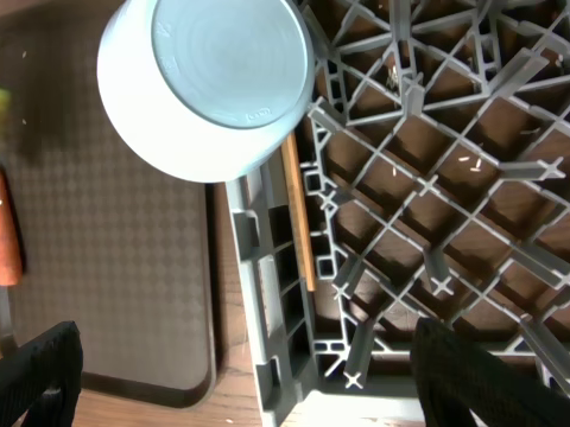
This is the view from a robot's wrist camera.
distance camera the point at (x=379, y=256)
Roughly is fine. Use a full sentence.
The range from the camera to the point at (x=379, y=256) is 0.31 m.
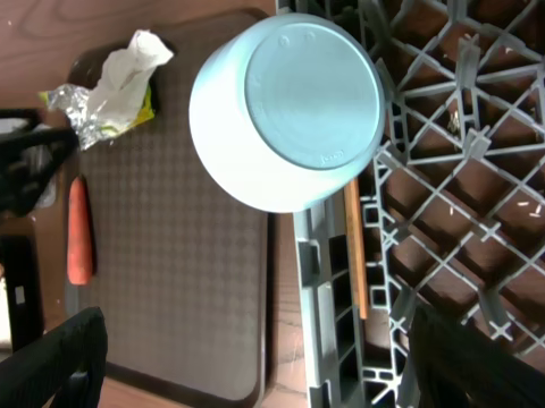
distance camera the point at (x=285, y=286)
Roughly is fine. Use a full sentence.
The range from the camera to the point at (x=285, y=286) is 0.36 m.
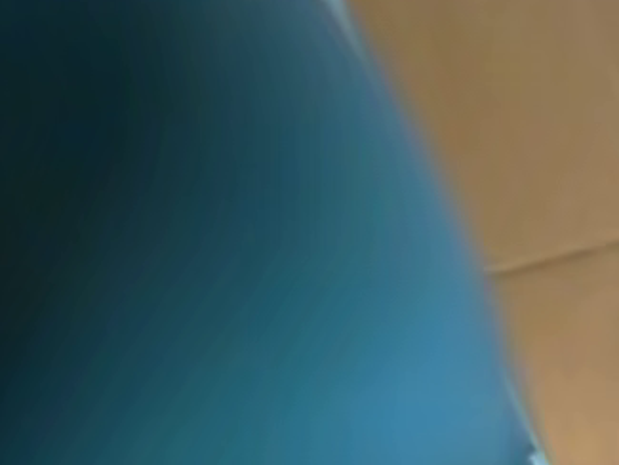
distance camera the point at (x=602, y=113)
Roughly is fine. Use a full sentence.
The range from the camera to the point at (x=602, y=113) is 0.35 m.
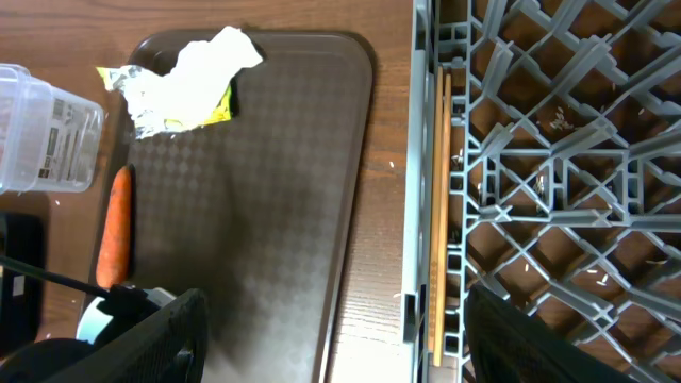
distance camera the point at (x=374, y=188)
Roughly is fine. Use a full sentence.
The range from the camera to the point at (x=374, y=188) is 0.33 m.
